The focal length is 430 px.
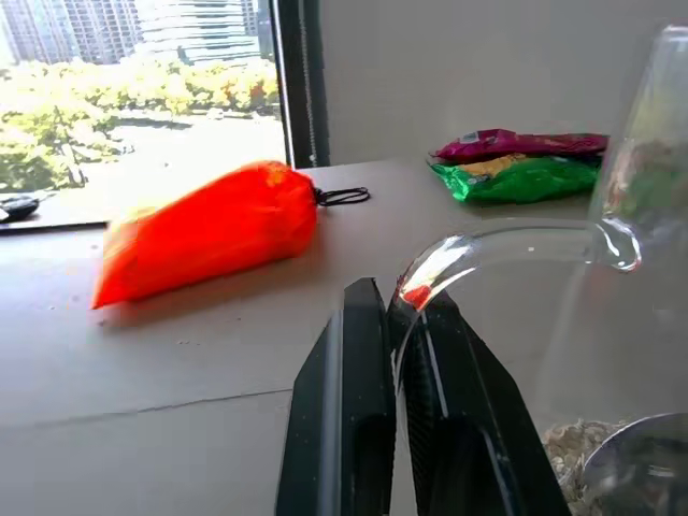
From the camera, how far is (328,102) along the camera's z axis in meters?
0.726

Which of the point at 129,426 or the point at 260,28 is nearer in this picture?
the point at 129,426

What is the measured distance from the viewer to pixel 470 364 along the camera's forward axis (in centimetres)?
6.7

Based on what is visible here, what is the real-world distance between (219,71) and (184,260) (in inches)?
39.69

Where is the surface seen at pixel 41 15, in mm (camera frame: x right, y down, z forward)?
(-739, -593, 1016)

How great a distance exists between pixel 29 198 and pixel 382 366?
1.679 feet

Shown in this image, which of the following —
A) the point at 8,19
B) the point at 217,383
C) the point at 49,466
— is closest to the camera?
the point at 49,466

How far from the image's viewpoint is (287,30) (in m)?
0.758

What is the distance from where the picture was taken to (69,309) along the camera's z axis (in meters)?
0.271

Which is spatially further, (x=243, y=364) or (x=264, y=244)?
(x=264, y=244)

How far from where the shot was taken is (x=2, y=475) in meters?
0.165

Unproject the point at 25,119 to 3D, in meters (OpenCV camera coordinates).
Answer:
(-0.853, -0.372, 1.112)

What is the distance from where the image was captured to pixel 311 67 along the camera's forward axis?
730mm

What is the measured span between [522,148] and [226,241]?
1.137 feet

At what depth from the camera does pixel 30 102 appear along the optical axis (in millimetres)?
1095

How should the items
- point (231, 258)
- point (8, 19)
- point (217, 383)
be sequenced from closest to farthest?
point (217, 383) < point (231, 258) < point (8, 19)

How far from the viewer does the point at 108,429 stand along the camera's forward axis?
18.3cm

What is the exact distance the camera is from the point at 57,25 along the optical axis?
1.029 m

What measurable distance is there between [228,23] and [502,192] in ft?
3.150

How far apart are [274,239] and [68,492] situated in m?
0.185

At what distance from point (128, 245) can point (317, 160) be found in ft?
1.738

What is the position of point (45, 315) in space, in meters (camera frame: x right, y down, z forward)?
(-0.191, 0.036, 0.266)
